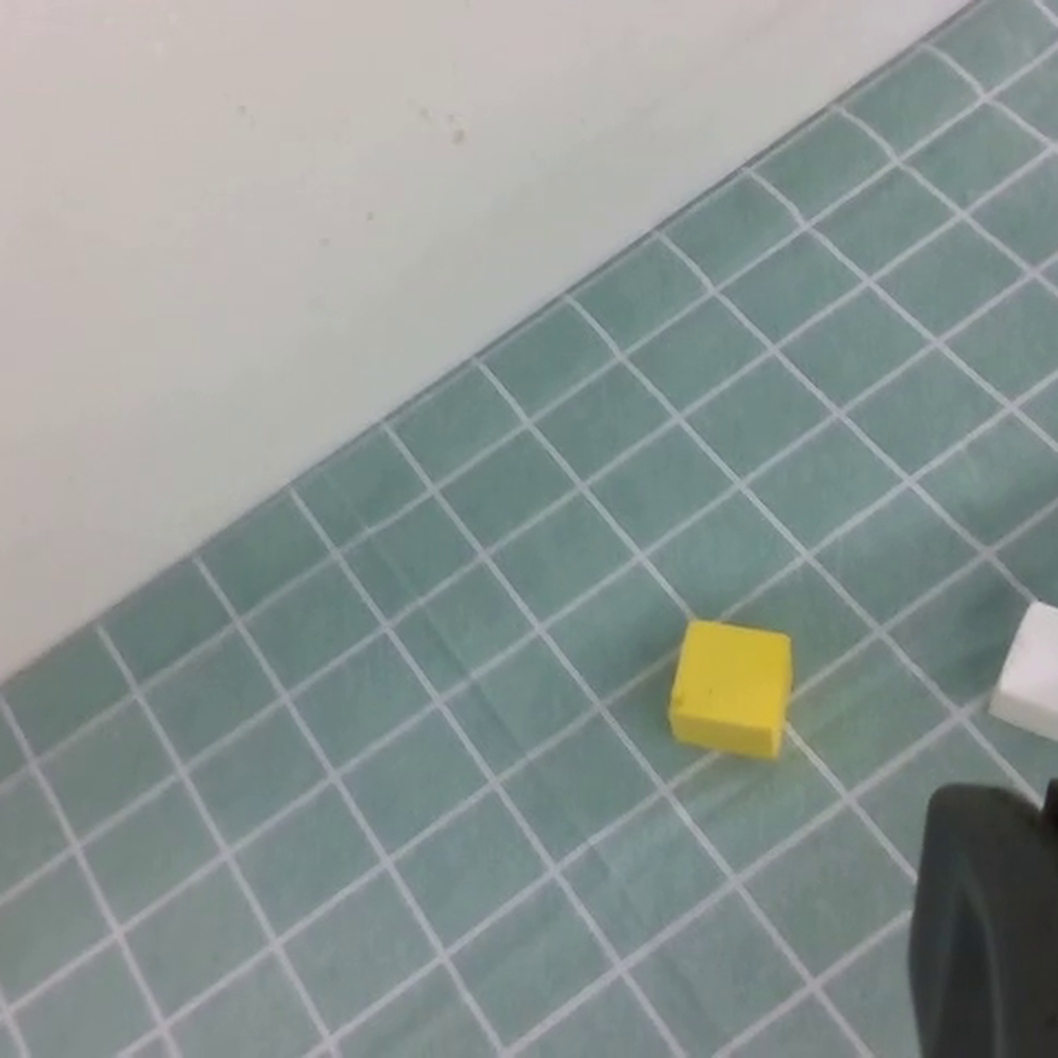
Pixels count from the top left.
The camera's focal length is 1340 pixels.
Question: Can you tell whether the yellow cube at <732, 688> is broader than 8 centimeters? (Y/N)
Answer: N

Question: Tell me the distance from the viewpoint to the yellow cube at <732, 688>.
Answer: about 45.1 centimeters

